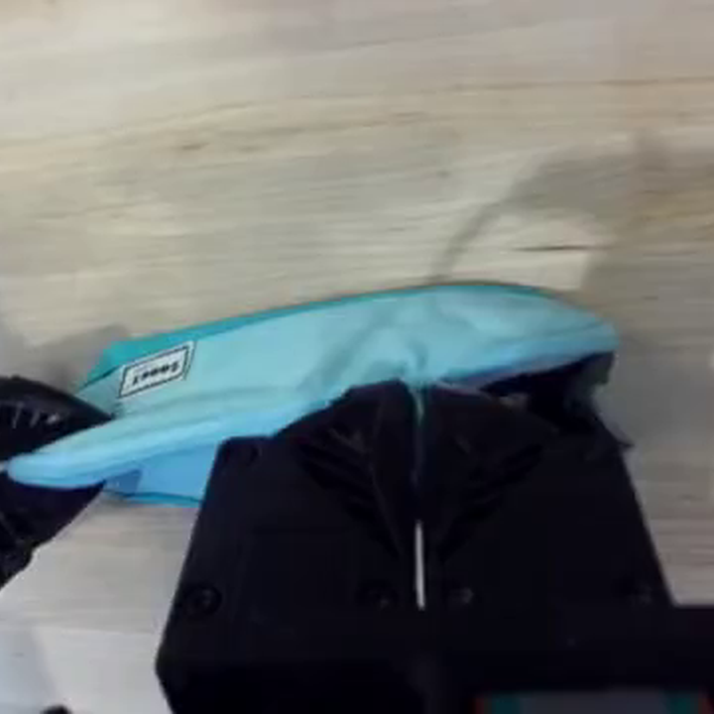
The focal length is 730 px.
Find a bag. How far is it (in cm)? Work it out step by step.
Position in the image: (306, 357)
Endpoints: (43, 447), (611, 326)
Apparent span = √((611 - 43)² + (447 - 326)²) = 581 px
True span ≈ 21.4 cm
Depth = focal length × true span / apparent span = 730 × 21.4 / 581 = 26.9 cm
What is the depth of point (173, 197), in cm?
34.2
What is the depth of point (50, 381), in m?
0.365
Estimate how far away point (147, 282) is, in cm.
34.8
